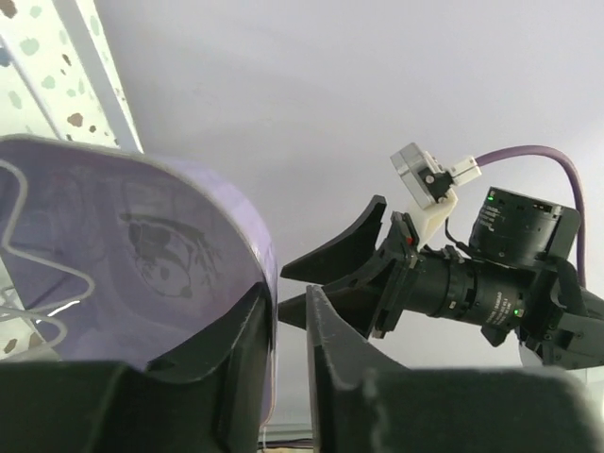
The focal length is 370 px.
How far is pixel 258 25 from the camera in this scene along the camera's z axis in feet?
1.383

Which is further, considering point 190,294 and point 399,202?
point 399,202

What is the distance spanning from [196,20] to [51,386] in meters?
0.473

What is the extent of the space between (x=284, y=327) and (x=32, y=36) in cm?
53.5

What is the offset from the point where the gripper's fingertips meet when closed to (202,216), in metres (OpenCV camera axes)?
(-0.038, -0.030, 0.013)

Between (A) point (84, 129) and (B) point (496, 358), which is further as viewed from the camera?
(B) point (496, 358)

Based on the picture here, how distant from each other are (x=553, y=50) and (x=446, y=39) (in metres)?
0.124

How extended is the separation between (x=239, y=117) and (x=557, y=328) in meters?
0.408

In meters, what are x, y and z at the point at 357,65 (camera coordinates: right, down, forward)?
(0.059, -0.198, 0.442)

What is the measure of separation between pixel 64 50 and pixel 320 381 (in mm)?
383

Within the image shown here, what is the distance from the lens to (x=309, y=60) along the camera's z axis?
1.443ft

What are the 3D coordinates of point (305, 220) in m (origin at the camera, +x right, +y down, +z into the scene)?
(-0.004, -0.014, 0.548)

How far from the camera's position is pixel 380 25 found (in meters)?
0.421

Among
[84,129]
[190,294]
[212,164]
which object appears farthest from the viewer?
[212,164]

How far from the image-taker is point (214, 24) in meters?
0.420

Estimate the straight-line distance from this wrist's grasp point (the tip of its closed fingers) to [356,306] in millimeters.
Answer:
150

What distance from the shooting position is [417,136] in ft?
1.582

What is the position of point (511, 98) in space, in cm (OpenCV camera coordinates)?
(25.3, -16.2, 45.1)

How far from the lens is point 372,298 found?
28.1 cm

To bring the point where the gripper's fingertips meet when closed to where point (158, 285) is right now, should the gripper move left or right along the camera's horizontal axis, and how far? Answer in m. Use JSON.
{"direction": "left", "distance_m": 0.066}

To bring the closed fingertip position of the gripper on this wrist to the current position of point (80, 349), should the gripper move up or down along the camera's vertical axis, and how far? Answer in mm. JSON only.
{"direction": "down", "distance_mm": 37}

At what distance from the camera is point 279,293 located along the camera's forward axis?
0.616 metres

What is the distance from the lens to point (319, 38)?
0.428m

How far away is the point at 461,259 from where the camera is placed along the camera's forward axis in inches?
12.15

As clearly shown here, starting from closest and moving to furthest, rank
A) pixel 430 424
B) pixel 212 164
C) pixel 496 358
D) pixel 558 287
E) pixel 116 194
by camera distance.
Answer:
pixel 430 424 → pixel 116 194 → pixel 558 287 → pixel 212 164 → pixel 496 358

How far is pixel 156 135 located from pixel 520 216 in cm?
42.9

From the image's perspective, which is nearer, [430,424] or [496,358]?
[430,424]
